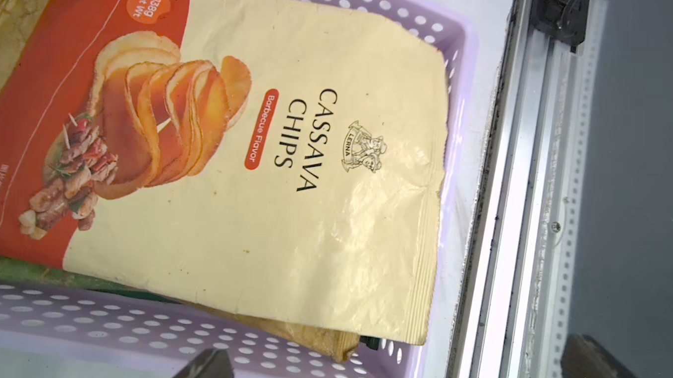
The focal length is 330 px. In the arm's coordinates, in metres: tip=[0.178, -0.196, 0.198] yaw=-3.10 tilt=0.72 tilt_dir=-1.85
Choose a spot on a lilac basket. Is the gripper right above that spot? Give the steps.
Lilac basket: at (151, 327)
Spot straight below the gripper: (331, 304)
Gap right in the image ≈ -0.096 m
Gap up in the image ≈ -0.011 m
Image right, in the arm's axes = (cos(yaw), sin(yaw)) = (cos(-3.10), sin(-3.10)) = (-0.999, -0.042)
Image up, in the arm's axes = (-sin(yaw), cos(yaw)) = (0.042, -0.999)
Move = gap right × image right + gap up × image up = -0.096 × (-0.999, -0.042) + (-0.011) × (0.042, -0.999) = (0.095, 0.015) m
Goal = tip + move = (0.178, -0.196) + (0.095, 0.015) = (0.273, -0.181) m
Distance to move = √(0.095² + 0.015²) = 0.096 m
Lined up (within 0.02 m)? 0.096 ≥ 0.02, so no
